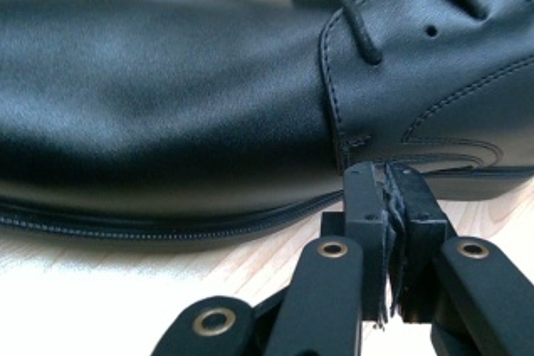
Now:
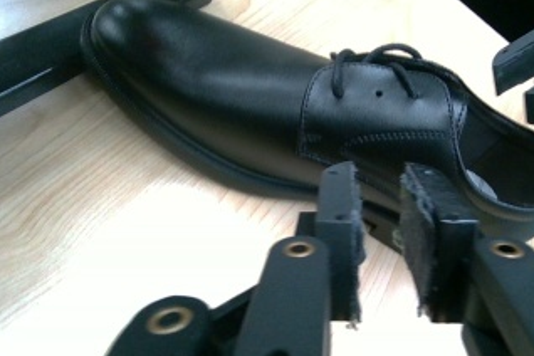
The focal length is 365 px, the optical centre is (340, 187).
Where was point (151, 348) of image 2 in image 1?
on the gripper
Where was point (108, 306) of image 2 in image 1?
[37, 277]
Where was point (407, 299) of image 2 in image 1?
hidden
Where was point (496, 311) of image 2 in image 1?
on the gripper
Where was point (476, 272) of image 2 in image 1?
on the gripper
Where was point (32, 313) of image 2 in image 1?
out of view
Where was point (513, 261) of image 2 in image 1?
on the gripper
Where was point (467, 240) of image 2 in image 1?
on the gripper
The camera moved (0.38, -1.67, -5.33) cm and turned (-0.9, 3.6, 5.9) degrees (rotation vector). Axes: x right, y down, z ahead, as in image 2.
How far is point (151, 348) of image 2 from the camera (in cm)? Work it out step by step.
Match in image 1: it moves with the camera, so can't triangulate
Estimated depth: about 5.3 cm
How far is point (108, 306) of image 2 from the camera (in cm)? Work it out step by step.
Match in image 1: (37, 277)
Lens distortion: small
Without the rotation = (37, 277) rotated by (0.9, -3.6, -5.9) degrees = (9, 309)
Shift in x = 9 - 108 = -99 px
Pixels from centre = 9 - 340 = -331 px
Depth = (focal length * move right - pixels from centre * move ahead) / shift = (365 * 0.38 - (-331) * (-5.33)) / (-99) = (138.7 - 1764.23) / (-99) = -1625.53 / (-99) = 16.4 cm
